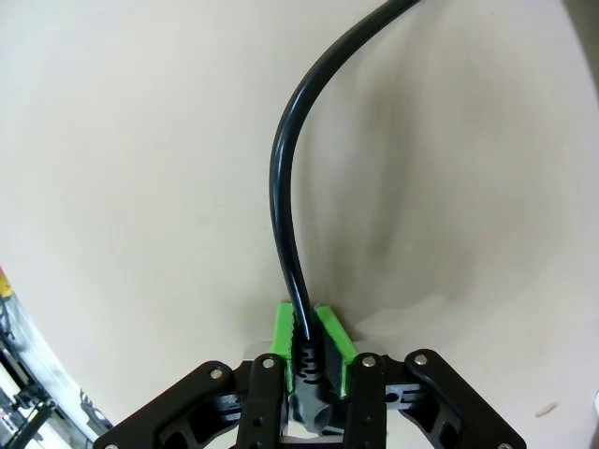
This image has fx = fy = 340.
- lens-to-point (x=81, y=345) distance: 213 mm
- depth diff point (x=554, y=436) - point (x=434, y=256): 26 mm
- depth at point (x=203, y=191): 145 mm
